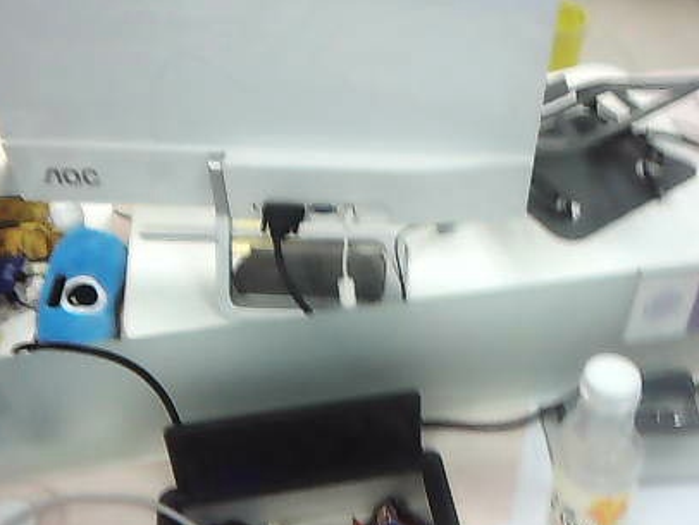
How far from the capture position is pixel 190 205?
829mm

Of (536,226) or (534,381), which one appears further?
(536,226)

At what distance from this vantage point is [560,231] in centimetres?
92.9

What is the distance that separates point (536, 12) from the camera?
657mm

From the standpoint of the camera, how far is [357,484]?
2.438ft

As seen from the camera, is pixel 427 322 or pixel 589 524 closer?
pixel 589 524

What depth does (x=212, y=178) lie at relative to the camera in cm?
79.0

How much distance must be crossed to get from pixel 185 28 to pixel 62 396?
1.121 feet

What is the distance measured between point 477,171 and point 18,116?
18.08 inches

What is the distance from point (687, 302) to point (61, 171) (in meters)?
0.637

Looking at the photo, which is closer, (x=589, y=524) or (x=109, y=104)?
(x=589, y=524)

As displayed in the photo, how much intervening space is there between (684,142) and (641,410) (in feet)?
1.570

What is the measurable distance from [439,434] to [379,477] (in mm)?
78

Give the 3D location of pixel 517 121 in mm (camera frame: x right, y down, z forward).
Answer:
(159, -134, 734)

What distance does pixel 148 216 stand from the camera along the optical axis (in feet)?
3.188

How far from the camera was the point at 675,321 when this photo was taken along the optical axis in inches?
29.32

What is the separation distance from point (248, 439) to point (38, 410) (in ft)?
0.611

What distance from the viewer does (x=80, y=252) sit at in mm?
915

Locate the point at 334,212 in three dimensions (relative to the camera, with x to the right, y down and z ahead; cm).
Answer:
(-1.5, -5.2, 80.9)

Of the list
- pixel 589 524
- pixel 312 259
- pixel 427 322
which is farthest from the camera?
pixel 312 259

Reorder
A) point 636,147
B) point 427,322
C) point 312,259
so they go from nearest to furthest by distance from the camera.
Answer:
1. point 427,322
2. point 312,259
3. point 636,147

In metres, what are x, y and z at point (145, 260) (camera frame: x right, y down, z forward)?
(-0.237, -0.002, 0.910)

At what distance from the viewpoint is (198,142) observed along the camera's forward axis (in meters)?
0.775
